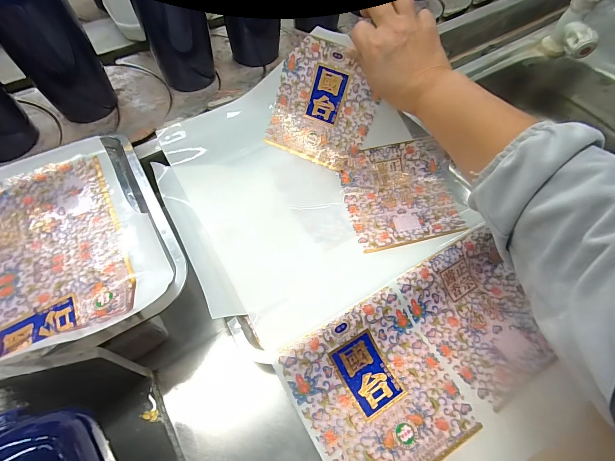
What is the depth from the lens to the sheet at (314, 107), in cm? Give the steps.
Opposite edges: (348, 36), (300, 157)
Physical size parallel to the image plane: about 16.6 cm
Apparent size = sqrt((348 - 300)^2 + (157 - 36)^2) = 130 px
Focal length: about 330 px
Depth = focal length * physical size / apparent size = 330 * 16.6 / 130 = 42.1 cm
